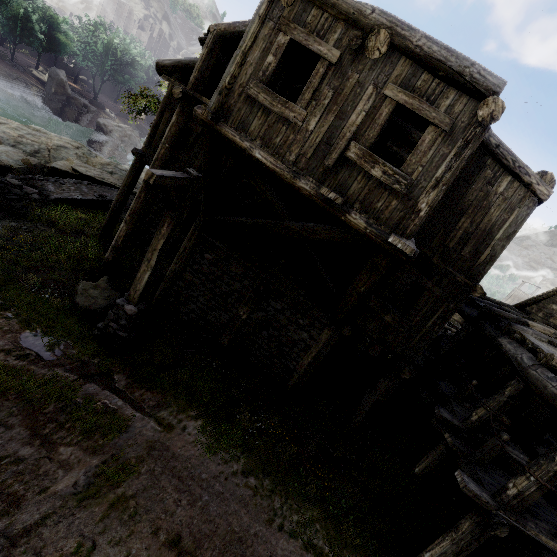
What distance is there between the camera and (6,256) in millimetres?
10007

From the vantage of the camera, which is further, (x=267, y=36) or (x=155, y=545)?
(x=267, y=36)

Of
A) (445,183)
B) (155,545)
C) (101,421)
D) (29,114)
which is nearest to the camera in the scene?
(155,545)

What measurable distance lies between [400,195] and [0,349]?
27.3ft

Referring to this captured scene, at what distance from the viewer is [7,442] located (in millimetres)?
5169

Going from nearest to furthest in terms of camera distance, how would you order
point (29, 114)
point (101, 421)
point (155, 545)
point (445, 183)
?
point (155, 545)
point (445, 183)
point (101, 421)
point (29, 114)

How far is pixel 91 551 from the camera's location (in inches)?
174

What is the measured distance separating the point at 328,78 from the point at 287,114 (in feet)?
3.19

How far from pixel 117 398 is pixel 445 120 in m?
8.17

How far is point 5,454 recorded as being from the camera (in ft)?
16.4

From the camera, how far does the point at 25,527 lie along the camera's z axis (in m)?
4.36

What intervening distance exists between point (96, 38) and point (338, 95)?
212 ft

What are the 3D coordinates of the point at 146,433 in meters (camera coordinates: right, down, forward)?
(-2.53, 3.01, 6.28)

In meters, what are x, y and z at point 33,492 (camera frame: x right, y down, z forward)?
(-3.52, 3.09, 4.74)

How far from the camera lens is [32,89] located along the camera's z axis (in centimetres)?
4365

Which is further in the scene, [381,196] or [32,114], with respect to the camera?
[32,114]

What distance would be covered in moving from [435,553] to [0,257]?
510 inches

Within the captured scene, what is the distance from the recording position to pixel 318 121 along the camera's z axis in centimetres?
617

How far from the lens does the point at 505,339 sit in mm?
9044

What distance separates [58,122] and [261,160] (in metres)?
43.4

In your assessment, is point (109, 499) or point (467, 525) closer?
point (109, 499)

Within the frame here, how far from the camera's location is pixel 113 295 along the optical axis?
956cm

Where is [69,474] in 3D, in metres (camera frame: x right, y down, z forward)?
(-3.27, 3.09, 5.14)
